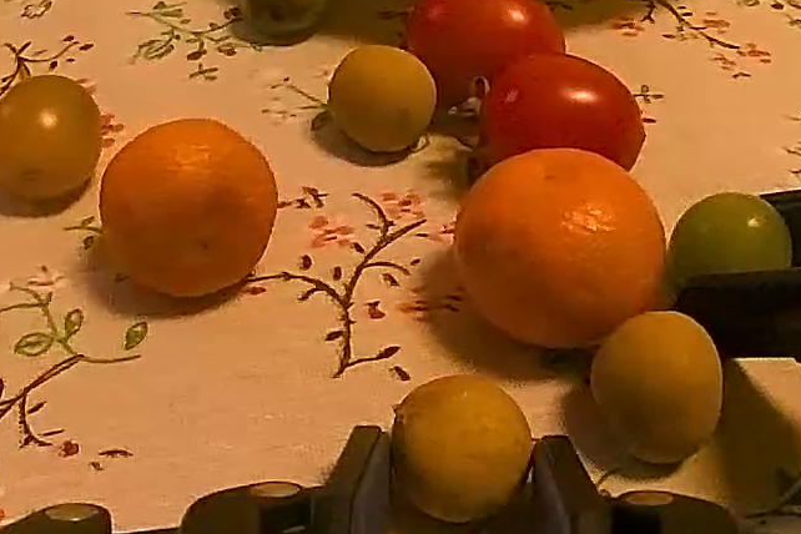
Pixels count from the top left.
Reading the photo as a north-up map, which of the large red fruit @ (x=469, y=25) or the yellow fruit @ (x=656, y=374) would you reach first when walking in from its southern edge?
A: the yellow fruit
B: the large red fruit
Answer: A
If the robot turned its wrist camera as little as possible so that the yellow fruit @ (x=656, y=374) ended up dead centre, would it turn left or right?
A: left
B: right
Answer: B
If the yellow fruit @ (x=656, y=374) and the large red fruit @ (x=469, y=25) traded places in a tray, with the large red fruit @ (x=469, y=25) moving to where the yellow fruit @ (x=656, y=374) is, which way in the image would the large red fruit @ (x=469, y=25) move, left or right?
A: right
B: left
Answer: A
